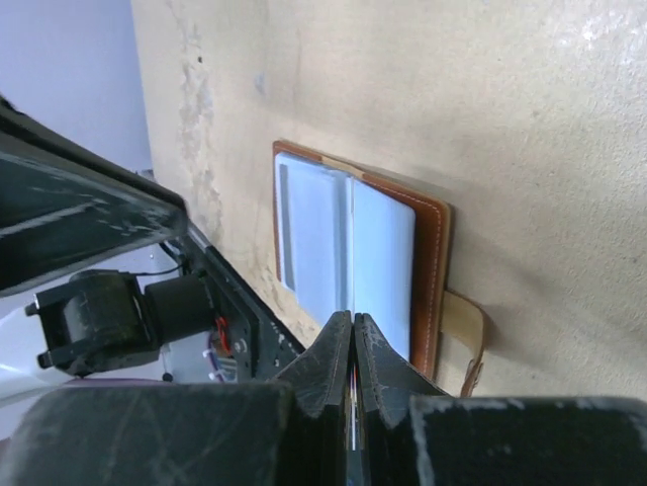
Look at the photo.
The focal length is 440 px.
[request] At what distance from the camera does the spot at column 291, row 111 appear?
[reply] About 27.5 cm.
[request] Depth estimate for the spot at column 388, row 308, please.
[reply] Roughly 21.7 cm from the viewpoint.
[request] I want to know how far the spot at column 279, row 179 is from the spot at column 479, row 310.
[reply] My estimate is 15.7 cm.
[request] Which is farther from the spot the photo was taken from, the spot at column 454, row 201 or the spot at column 387, row 144?
[reply] The more distant is the spot at column 387, row 144.
[request] Find the distance between the spot at column 279, row 179 and the camera.
[reply] 28.4 cm.
[request] depth from camera for the spot at column 98, row 397
[reply] Approximately 3.4 cm.
